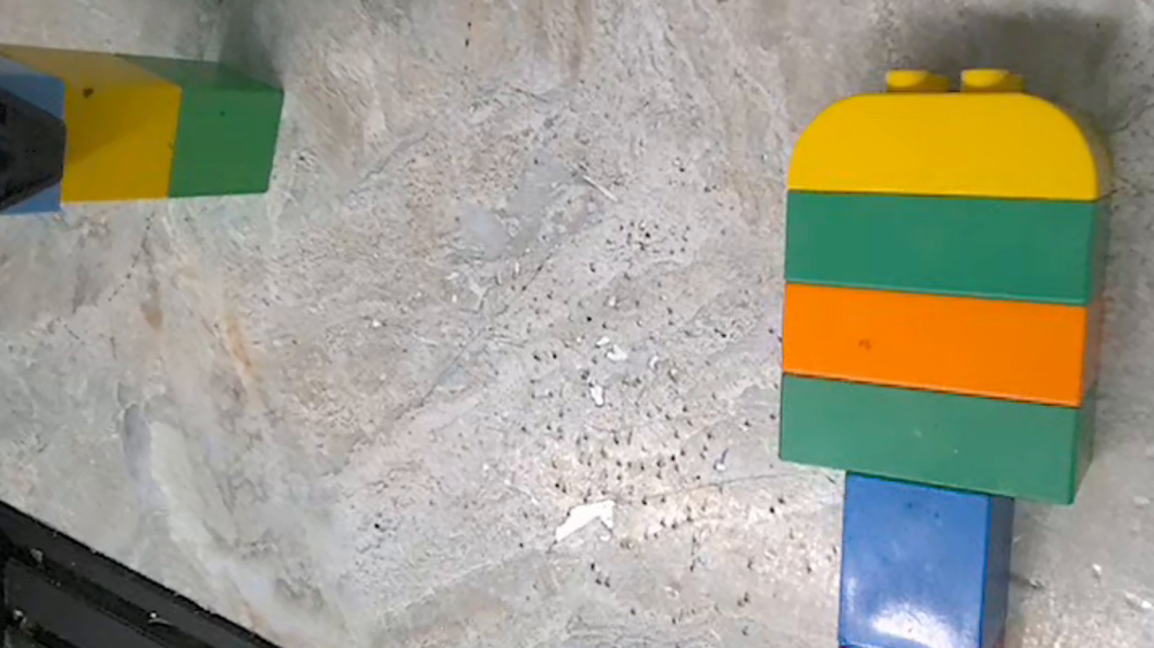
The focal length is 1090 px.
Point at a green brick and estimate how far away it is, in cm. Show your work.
Position in the image: (959, 441)
Endpoints: (780, 428), (1088, 452)
Apparent size = sqrt((1088 - 780)^2 + (452 - 428)^2) = 309 px
True size ≈ 6.4 cm
Depth = focal length * true size / apparent size = 1090 * 6.4 / 309 = 22.6 cm
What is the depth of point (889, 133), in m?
0.228
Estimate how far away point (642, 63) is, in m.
0.286
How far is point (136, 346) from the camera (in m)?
0.396
